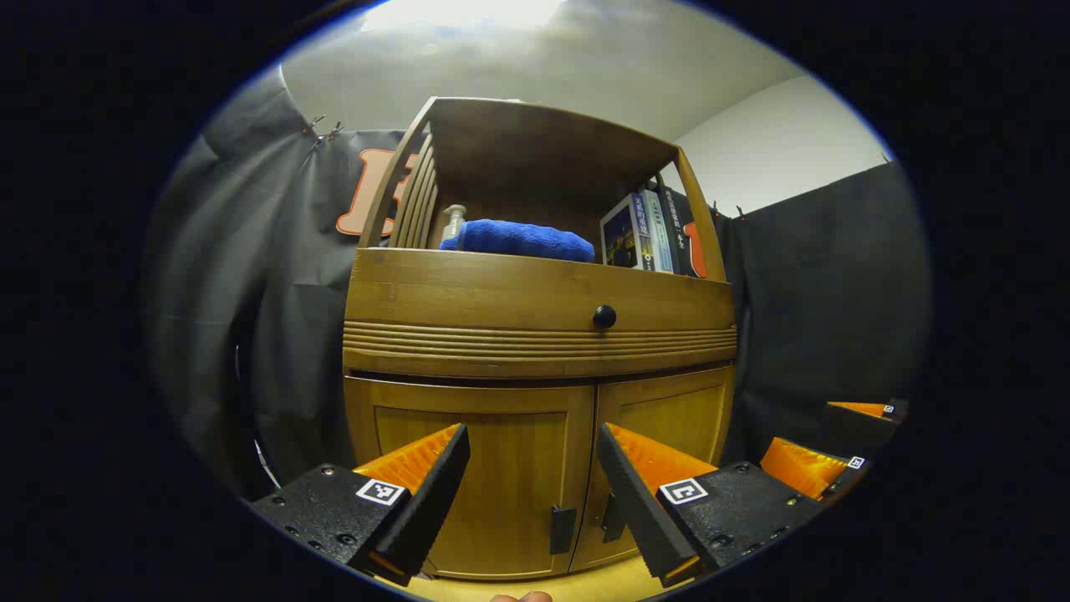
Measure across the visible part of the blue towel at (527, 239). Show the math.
Real span: about 16.2 cm
Edge pixels: (458, 234), (592, 245)
Apparent span = sqrt((592 - 458)^2 + (245 - 234)^2) = 134 px
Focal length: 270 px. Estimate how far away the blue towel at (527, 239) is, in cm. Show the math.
Depth = focal length * real span / apparent span = 270 * 16.2 / 134 = 32.6 cm
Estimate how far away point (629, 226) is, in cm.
52.1
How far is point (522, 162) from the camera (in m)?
0.562
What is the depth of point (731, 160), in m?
1.053
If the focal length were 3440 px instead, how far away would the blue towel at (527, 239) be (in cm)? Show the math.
Depth = focal length * real span / apparent span = 3440 * 16.2 / 134 = 415.9 cm
